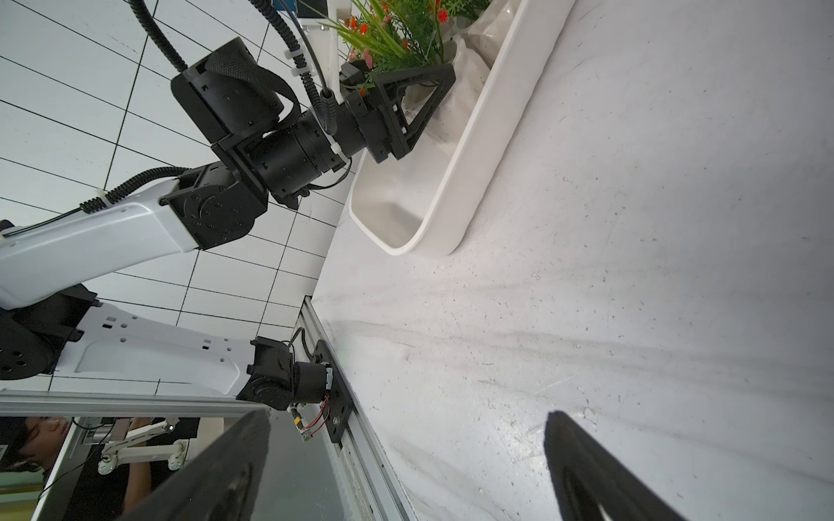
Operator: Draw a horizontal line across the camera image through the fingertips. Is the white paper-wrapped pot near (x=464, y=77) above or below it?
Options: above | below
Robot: above
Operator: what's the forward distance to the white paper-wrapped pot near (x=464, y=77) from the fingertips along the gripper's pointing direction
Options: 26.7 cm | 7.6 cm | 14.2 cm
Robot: 26.7 cm
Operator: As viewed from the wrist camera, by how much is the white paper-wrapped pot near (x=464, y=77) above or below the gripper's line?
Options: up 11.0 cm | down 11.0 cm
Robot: up 11.0 cm
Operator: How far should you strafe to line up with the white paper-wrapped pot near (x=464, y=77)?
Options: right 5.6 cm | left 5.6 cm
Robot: right 5.6 cm
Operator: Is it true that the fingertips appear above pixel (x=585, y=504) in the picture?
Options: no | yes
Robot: yes
